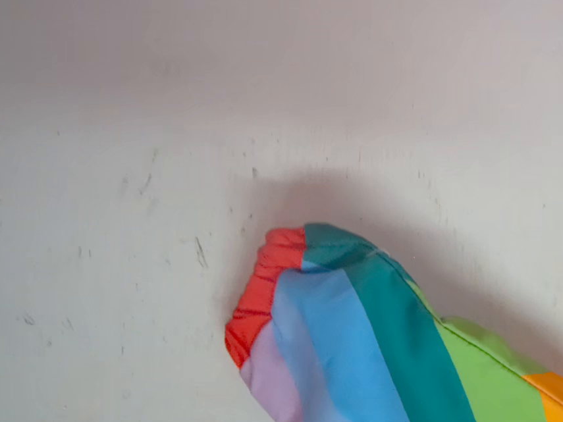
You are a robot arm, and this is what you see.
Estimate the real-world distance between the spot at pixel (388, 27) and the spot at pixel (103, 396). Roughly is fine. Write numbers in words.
Twenty-six centimetres
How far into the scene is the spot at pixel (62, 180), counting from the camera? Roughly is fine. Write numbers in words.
Twenty-seven centimetres
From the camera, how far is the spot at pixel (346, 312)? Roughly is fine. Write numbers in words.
Twenty-one centimetres
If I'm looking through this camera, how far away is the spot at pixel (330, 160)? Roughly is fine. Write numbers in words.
Twenty-eight centimetres
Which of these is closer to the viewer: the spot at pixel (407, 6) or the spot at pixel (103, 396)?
The spot at pixel (103, 396)
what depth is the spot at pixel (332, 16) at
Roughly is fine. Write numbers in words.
Thirty centimetres
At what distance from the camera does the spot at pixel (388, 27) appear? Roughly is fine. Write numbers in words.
Thirty centimetres
